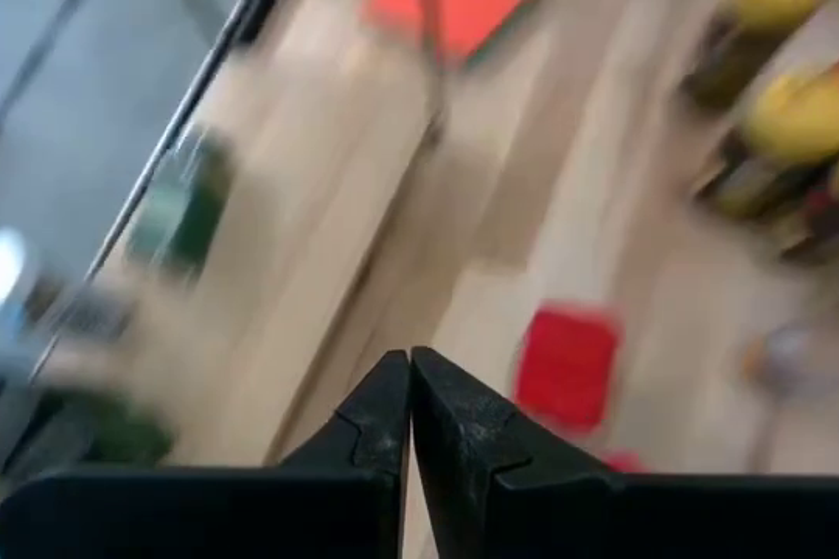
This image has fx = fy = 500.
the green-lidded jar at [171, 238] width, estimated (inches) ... 2
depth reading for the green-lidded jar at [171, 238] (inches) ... 14
